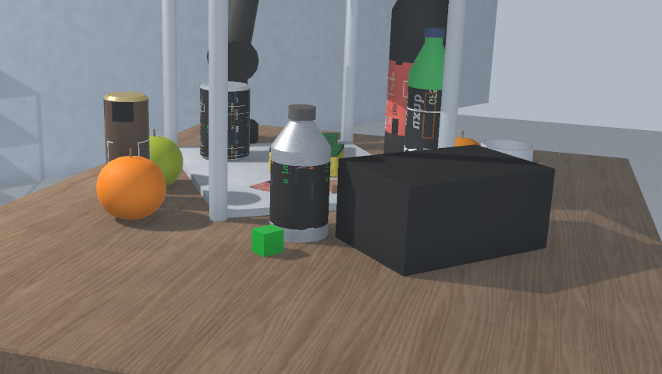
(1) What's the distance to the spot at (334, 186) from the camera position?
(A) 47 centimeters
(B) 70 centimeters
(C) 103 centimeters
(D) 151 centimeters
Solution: C
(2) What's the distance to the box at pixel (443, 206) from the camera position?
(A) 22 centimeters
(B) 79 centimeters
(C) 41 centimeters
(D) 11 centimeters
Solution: B
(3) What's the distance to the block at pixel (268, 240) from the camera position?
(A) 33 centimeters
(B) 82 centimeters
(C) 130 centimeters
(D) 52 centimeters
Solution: B
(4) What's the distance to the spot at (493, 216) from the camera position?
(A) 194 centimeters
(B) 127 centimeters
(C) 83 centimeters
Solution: C
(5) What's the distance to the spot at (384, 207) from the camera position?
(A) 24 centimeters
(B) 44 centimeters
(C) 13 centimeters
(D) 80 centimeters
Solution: D
